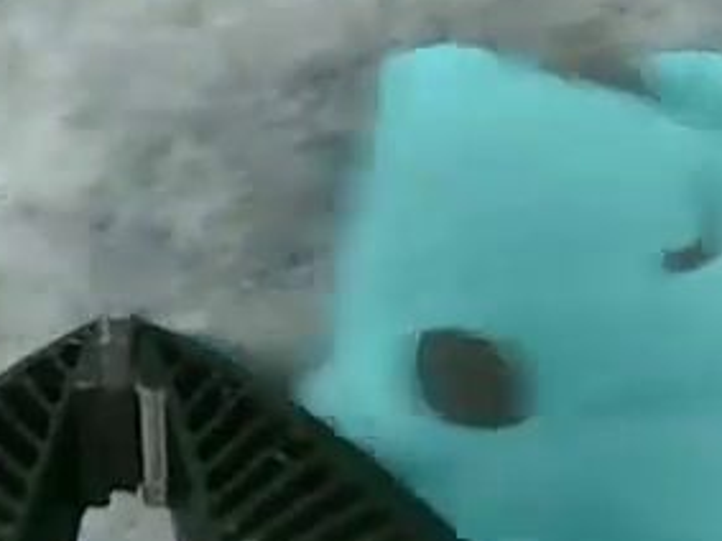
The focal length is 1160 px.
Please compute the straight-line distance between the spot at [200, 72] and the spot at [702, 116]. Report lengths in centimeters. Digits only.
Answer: 4.5
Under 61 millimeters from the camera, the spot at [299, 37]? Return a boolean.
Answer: False
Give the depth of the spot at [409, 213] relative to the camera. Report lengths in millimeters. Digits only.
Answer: 107
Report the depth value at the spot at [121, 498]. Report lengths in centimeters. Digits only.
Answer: 12.7
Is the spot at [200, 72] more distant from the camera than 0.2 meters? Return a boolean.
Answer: False
